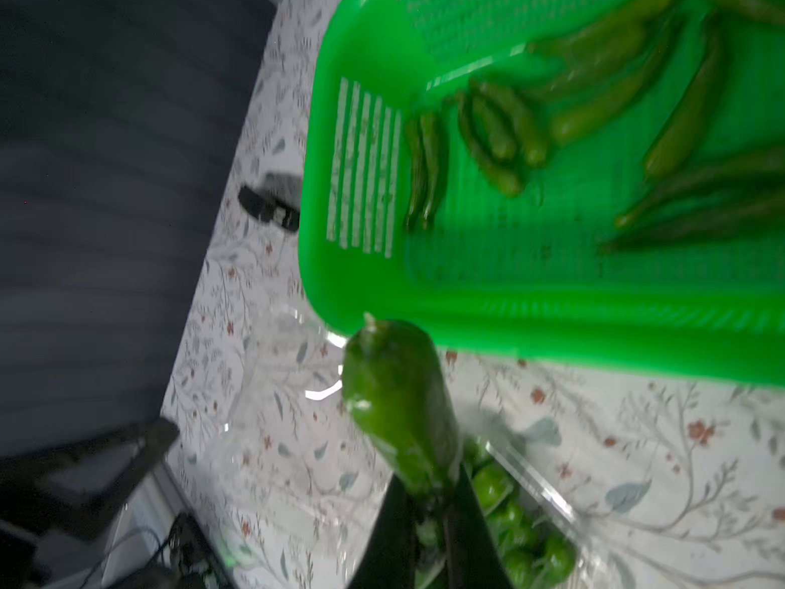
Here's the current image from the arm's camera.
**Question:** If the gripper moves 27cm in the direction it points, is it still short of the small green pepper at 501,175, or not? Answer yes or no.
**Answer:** no

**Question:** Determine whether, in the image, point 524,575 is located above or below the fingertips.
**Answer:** In the image, point 524,575 is below the fingertips.

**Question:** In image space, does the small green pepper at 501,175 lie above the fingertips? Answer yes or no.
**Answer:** Yes.

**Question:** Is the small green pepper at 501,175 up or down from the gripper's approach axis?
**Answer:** The gripper should go up.

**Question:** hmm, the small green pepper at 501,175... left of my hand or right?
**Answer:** I'd say right.

